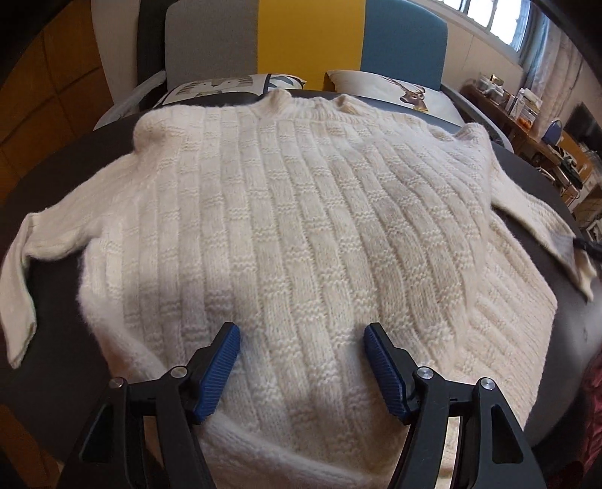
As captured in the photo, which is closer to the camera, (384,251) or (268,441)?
(268,441)

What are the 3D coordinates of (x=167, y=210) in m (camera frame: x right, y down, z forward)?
(-0.104, -0.041, 0.155)

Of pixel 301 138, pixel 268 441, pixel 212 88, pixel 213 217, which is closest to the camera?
pixel 268 441

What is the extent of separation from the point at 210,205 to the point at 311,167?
8.7 centimetres

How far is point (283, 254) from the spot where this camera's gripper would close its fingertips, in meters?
0.042

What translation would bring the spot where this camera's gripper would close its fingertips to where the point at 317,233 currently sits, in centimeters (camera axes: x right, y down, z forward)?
(1.1, -5.3, 1.6)

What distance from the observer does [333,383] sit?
105 mm

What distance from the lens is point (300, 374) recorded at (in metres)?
0.108

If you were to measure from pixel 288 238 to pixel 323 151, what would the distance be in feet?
0.343

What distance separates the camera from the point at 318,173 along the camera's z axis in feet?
0.582

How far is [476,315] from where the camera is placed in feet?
0.423

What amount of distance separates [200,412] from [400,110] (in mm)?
474

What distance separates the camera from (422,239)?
0.439ft

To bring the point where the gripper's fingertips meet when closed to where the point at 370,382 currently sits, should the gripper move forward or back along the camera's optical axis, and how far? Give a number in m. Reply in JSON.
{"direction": "back", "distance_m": 0.027}

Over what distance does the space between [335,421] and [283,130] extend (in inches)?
9.74

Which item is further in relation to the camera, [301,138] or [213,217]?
[301,138]

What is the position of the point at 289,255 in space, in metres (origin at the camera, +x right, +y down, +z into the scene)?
(-0.007, -0.004, 0.138)

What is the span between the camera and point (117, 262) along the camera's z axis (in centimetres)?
13.4

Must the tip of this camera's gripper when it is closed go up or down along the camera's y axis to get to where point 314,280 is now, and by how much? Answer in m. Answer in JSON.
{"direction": "up", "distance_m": 0.025}

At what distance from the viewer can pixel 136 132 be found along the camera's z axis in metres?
0.173

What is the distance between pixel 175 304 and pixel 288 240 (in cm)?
8.2

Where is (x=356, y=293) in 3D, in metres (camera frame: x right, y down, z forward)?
(0.031, 0.017, 0.128)

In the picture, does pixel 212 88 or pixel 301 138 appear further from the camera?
pixel 212 88

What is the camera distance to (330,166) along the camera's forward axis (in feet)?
0.601

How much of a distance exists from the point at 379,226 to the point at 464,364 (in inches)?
4.41

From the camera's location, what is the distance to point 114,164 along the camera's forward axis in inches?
7.45

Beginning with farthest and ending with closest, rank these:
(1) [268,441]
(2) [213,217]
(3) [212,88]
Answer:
1. (3) [212,88]
2. (2) [213,217]
3. (1) [268,441]
